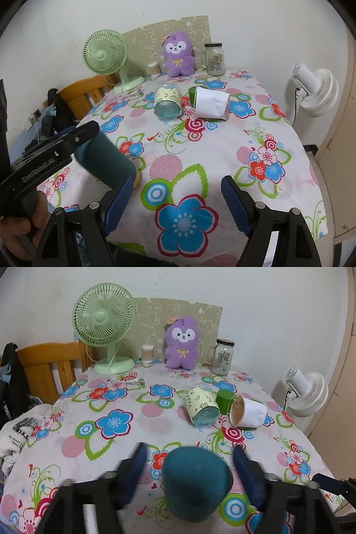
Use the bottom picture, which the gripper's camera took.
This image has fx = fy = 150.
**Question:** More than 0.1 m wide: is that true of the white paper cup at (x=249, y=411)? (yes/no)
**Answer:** no

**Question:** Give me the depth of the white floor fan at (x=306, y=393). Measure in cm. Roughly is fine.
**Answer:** 65 cm

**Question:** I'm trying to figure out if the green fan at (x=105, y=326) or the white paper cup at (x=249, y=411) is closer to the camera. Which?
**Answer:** the white paper cup

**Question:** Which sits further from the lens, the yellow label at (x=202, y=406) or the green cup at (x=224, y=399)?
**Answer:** the green cup

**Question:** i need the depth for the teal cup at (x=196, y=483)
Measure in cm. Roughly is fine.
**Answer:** 11 cm

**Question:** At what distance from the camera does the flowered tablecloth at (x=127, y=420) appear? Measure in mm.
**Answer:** 316 mm

